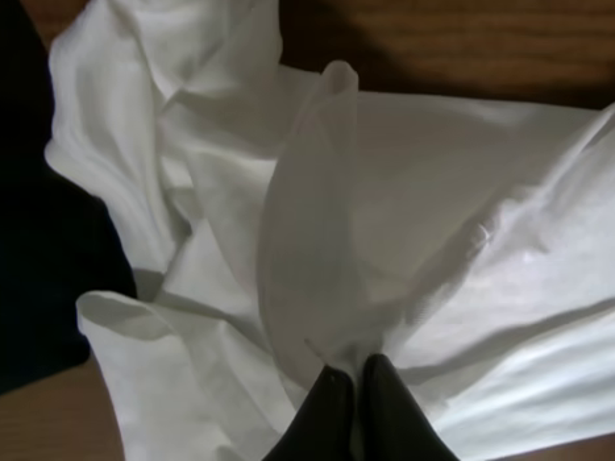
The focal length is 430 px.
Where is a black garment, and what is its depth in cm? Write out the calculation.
Location: (28, 243)
Opposite edges: (34, 32), (34, 379)
Size in pixels = 379 - 32 = 347 px
Physical size: about 16.0 cm
Depth = focal length * physical size / size in pixels = 430 * 16.0 / 347 = 19.8 cm
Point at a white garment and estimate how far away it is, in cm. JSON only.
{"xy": [524, 244], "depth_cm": 24.0}
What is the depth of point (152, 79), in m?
0.18
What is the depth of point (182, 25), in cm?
17.8
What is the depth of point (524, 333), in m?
0.25
